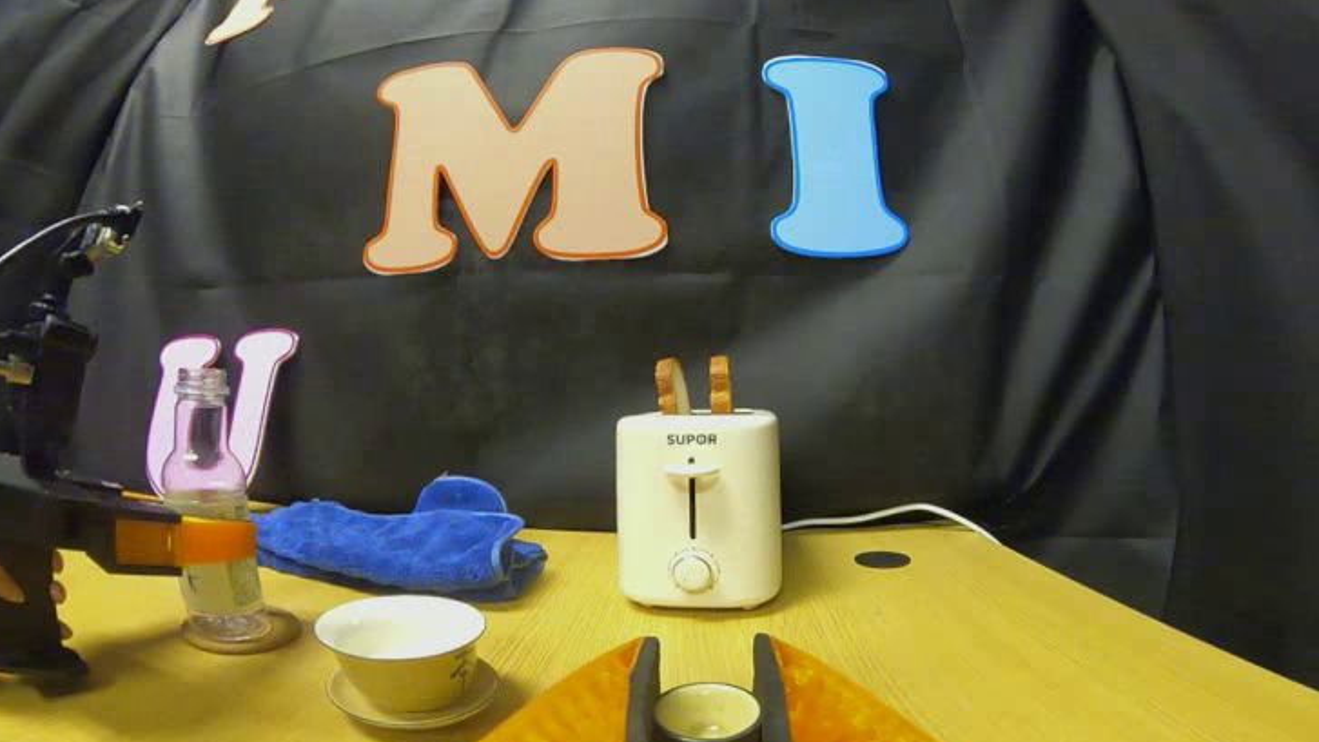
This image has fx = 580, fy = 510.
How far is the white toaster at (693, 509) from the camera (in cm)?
46.1
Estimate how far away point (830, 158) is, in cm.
67.1
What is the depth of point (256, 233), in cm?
64.9
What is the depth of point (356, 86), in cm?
63.7
